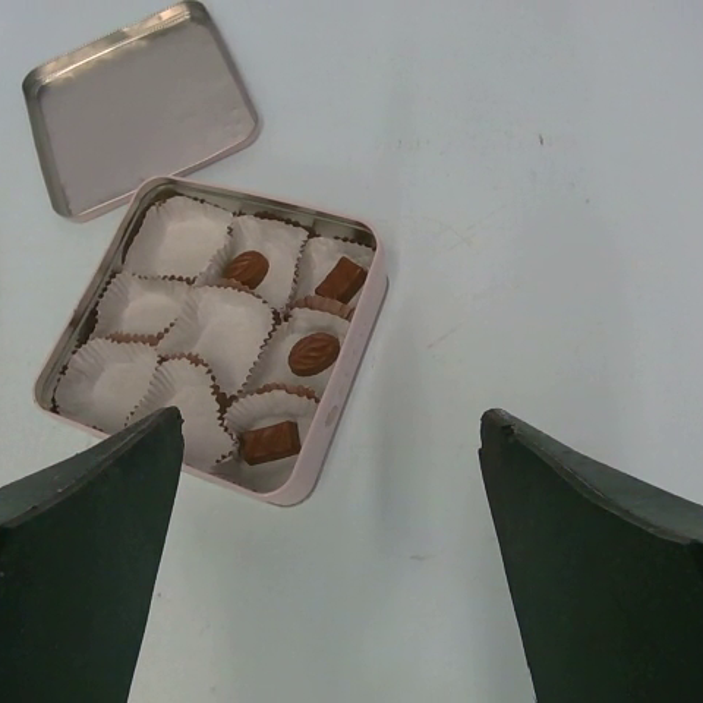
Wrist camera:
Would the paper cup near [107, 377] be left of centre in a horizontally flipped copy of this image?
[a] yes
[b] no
[b]
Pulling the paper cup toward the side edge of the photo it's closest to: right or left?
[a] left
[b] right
[a]
